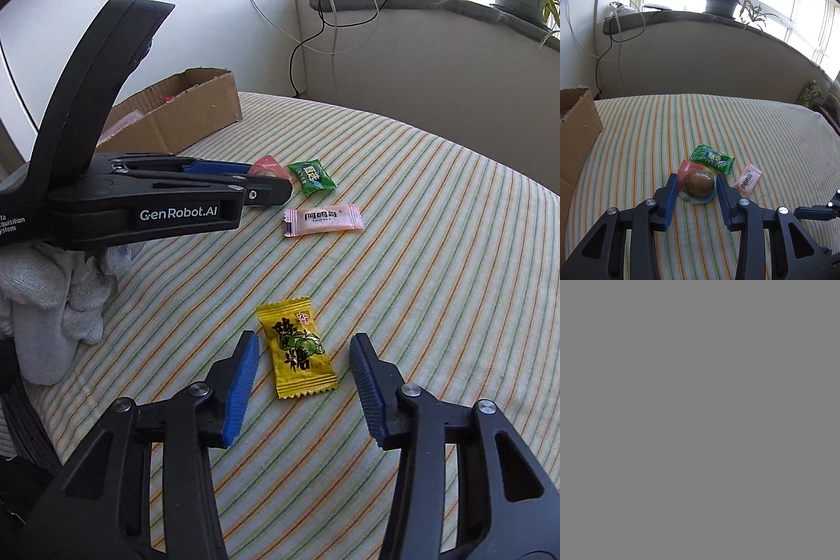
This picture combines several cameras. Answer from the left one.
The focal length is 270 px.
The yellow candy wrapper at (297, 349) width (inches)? 1.0 in
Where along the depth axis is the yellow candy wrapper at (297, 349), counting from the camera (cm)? 11.8 cm
